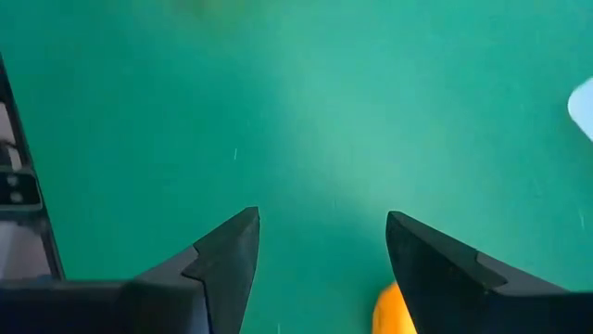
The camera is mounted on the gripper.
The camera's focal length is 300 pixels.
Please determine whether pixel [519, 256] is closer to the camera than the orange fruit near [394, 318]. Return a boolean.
false
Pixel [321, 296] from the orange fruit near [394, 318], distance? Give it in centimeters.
7 cm
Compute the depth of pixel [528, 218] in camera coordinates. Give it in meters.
0.23 m
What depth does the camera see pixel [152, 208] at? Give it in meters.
0.29 m
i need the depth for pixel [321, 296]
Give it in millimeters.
249 mm
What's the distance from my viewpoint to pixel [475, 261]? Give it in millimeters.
69 mm
